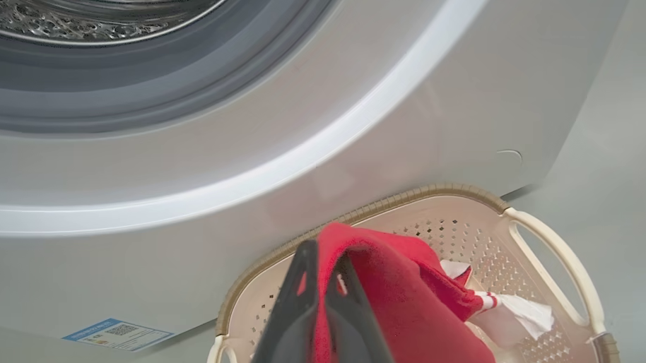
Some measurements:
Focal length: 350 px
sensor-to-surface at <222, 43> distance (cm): 22.8
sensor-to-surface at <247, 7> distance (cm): 21.5
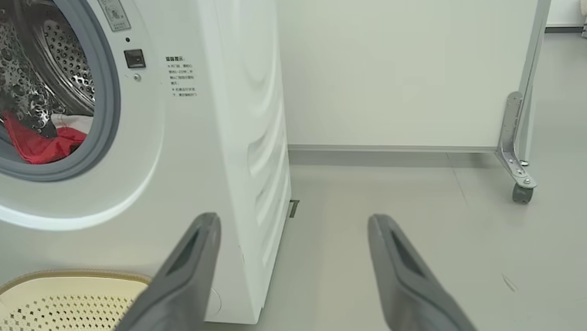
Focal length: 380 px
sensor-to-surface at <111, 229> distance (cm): 57.5
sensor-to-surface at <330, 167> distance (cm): 127.5
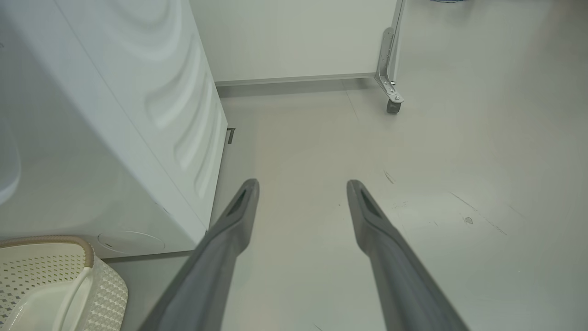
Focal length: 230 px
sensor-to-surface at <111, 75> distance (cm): 26.5
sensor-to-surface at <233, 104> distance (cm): 93.5
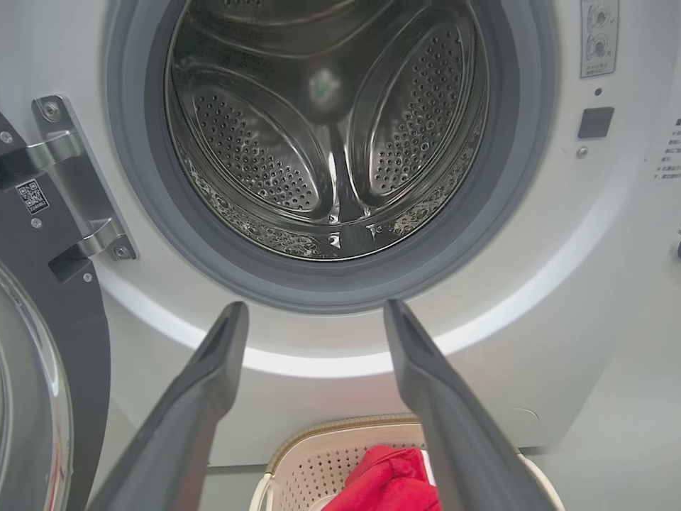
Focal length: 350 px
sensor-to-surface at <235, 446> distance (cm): 45.3
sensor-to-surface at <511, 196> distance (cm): 31.9
